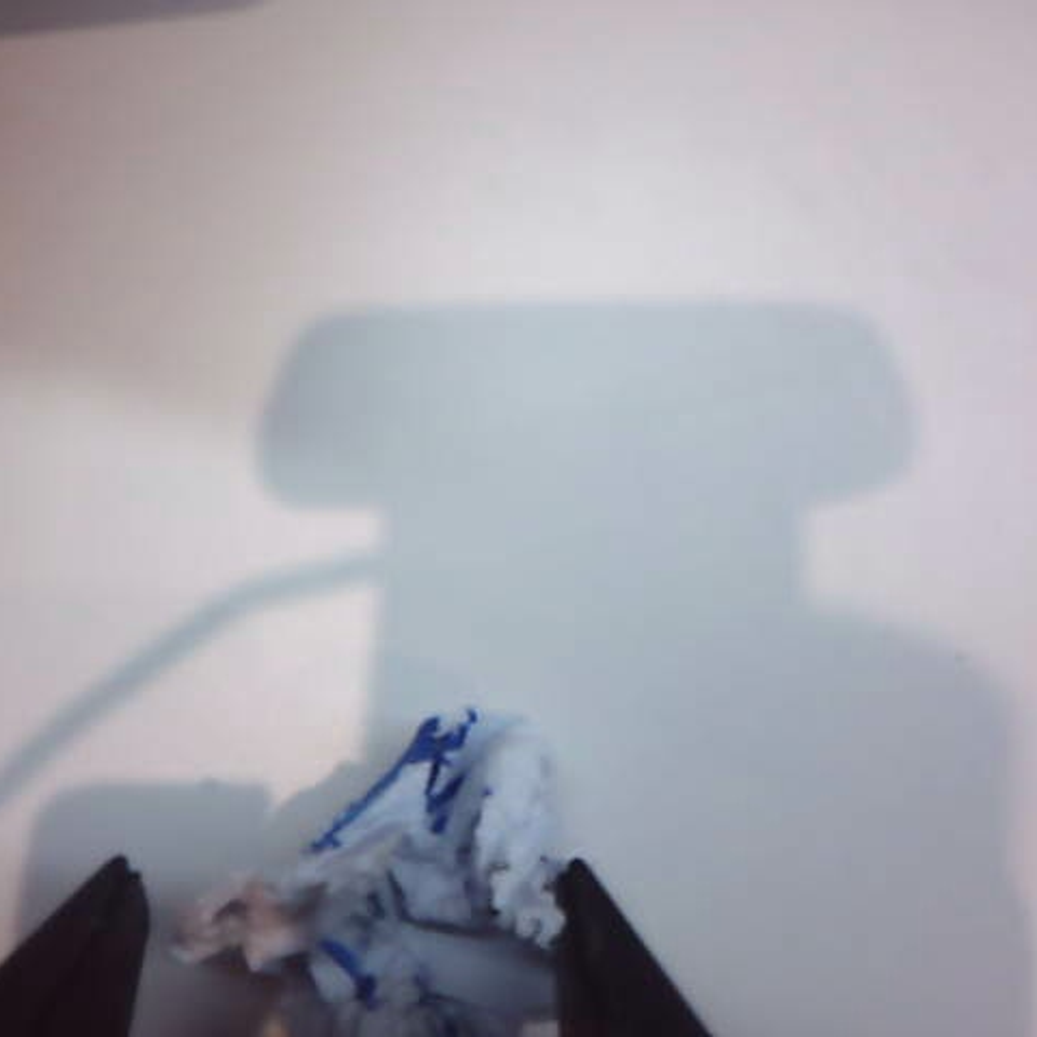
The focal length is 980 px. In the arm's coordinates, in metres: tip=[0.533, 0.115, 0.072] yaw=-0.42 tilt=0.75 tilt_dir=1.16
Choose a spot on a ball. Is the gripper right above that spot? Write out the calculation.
Ball: pixel (418, 884)
Where the gripper would land: (372, 872)
Gap right in the picture ≈ 0.005 m
Gap up in the picture ≈ -0.001 m
Picture right, in the arm's axes = (cos(yaw), sin(yaw)) = (cos(-0.42), sin(-0.42)) = (0.913, -0.408)
Picture up, in the arm's axes = (-sin(yaw), cos(yaw)) = (0.408, 0.913)
Move = gap right × picture right + gap up × picture up = 0.005 × (0.913, -0.408) + (-0.001) × (0.408, 0.913) = (0.004, -0.003) m
Goal = tip + move = (0.533, 0.115) + (0.004, -0.003) = (0.537, 0.112) m
Distance to move = √(0.004² + (-0.003)²) = 0.005 m
Lined up (within 0.02 m)? 0.005 < 0.02, so yes
